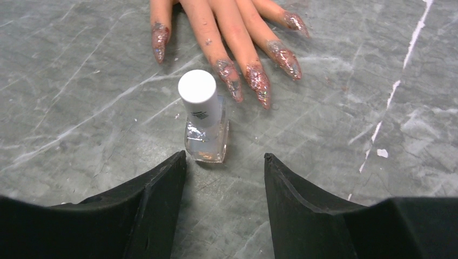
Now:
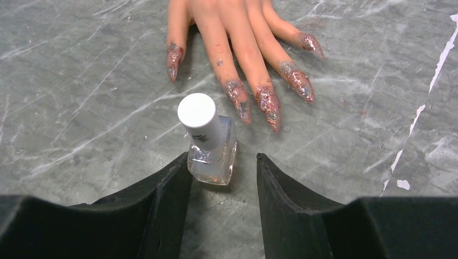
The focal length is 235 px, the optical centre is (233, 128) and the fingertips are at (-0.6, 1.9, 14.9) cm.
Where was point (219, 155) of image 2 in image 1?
[215, 132]
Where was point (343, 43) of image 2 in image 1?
[325, 23]
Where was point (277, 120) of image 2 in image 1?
[268, 97]
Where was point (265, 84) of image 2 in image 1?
[254, 63]
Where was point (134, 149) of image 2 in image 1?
[124, 132]
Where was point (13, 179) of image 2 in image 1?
out of view
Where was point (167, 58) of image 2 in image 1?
[152, 38]
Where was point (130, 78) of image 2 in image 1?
[113, 60]
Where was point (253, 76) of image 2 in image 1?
[242, 56]
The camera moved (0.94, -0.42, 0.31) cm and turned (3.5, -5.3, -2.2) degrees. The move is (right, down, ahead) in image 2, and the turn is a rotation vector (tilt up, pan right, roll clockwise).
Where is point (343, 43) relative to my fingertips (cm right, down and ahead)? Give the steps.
Same point in image 1: (325, 23)
Lens distortion: small
With the camera's turn undone = (325, 23) rotated by (-3.5, 5.3, 2.2) degrees = (352, 40)
Parallax in x = 352 − 343 = 9 px, too small to triangulate
Depth by eye ≈ 19.2 cm
Right of the camera = (x − centre x) × depth ÷ focal length = (343 − 233) × 19.2 ÷ 235 = 9.0 cm
Down from the camera = (y − centre y) × depth ÷ focal length = (43 − 128) × 19.2 ÷ 235 = -6.9 cm
From the fingertips = (right, down, depth) − fingertips = (9.0, -6.9, 19.2) − (-0.6, 1.9, 14.9) = (9.6, -8.8, 4.3) cm
Would closing now pinch that exact spot? no
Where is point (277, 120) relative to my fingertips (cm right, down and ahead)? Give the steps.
Same point in image 1: (268, 97)
Lens distortion: small
With the camera's turn undone = (268, 97) rotated by (-3.5, 5.3, 2.2) degrees = (291, 113)
Parallax in x = 291 − 277 = 14 px
Pixels from centre = 291 − 233 = 58 px
Depth = (focal length × move right − pixels from centre × move ahead) ÷ parallax = (235 × 0.94 − 58 × 0.31) ÷ 14 = (220.9 − 17.98) ÷ 14 = 202.92 ÷ 14 = 14.5 cm
Right of the camera = (x − centre x) × depth ÷ focal length = (277 − 233) × 14.5 ÷ 235 = 2.7 cm
Down from the camera = (y − centre y) × depth ÷ focal length = (120 − 128) × 14.5 ÷ 235 = -0.5 cm
From the fingertips = (right, down, depth) − fingertips = (2.7, -0.5, 14.5) − (-0.6, 1.9, 14.9) = (3.3, -2.4, -0.4) cm
Would closing now pinch that exact spot? no
